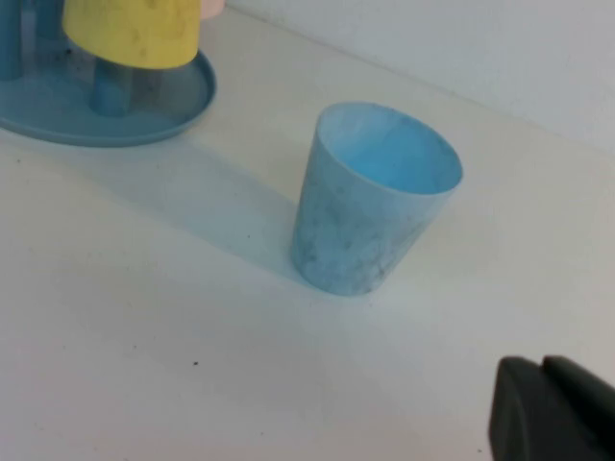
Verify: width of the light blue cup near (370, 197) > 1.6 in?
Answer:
yep
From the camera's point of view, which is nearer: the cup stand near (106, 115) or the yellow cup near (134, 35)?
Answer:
the yellow cup
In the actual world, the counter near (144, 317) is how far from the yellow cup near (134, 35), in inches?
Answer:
6.0 in
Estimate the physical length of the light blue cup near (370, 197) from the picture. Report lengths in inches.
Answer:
4.2 in
